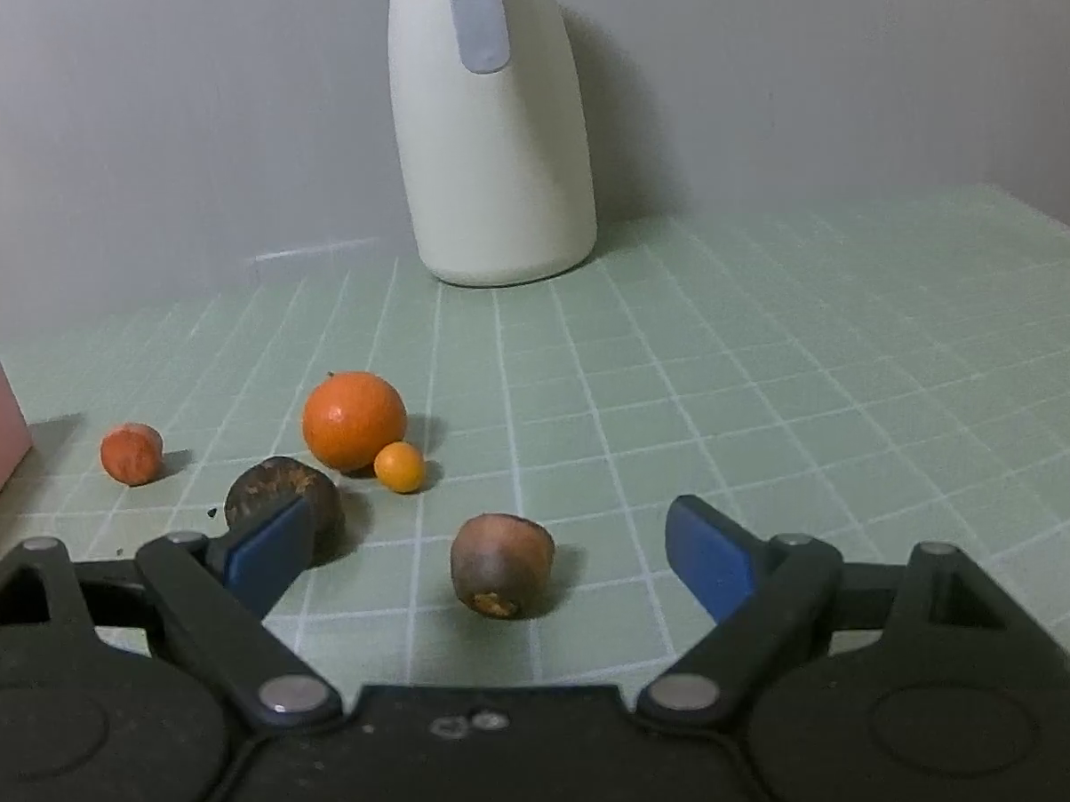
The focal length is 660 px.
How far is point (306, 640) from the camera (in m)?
0.190
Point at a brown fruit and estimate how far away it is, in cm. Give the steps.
Location: (501, 564)
Edge pixels: (450, 557), (551, 574)
Apparent size = √((551 - 450)² + (574 - 557)²) = 102 px
Physical size ≈ 3.0 cm
Distance from the camera = focal length × physical size / apparent size = 660 × 3.0 / 102 = 19.4 cm
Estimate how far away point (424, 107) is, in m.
0.399
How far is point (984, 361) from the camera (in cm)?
26.2
